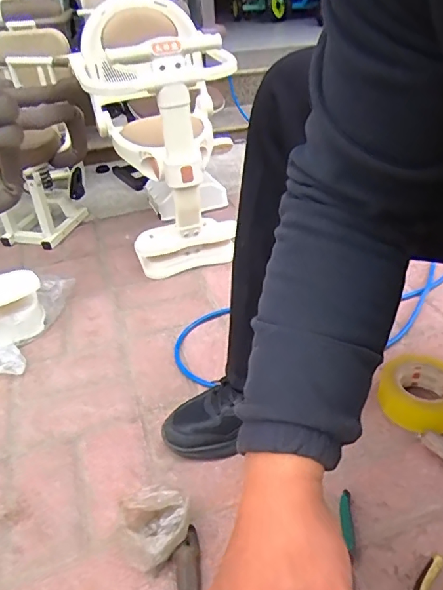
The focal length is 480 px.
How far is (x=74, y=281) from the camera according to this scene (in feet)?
3.525

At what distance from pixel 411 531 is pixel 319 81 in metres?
0.538

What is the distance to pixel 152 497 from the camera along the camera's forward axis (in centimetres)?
61.4

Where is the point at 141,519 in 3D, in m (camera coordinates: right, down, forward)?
(-0.101, 0.284, 0.615)

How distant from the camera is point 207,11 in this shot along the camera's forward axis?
5.191 feet

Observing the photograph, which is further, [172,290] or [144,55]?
[172,290]

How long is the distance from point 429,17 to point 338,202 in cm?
13.0

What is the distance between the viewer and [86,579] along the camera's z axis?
0.580 meters

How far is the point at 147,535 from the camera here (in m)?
0.576

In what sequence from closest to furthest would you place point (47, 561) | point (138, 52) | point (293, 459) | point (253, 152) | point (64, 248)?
point (293, 459), point (253, 152), point (47, 561), point (138, 52), point (64, 248)

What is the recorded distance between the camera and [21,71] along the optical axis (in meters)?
1.079

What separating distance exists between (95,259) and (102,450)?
0.600 m

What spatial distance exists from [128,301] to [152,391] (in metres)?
0.285

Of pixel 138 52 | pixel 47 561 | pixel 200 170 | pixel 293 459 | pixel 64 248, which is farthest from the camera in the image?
pixel 64 248

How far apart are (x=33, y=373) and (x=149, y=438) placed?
0.281 metres

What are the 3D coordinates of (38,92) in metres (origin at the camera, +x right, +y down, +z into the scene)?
(-0.366, -0.405, 0.961)

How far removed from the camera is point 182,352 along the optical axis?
0.897m

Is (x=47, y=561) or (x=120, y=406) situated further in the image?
(x=120, y=406)

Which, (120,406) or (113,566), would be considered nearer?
(113,566)

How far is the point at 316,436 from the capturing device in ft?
1.016

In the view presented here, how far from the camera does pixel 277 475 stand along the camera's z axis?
11.95 inches

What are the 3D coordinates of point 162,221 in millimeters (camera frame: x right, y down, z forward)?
(-163, -202, 1327)

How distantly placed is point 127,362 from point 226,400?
0.260 metres
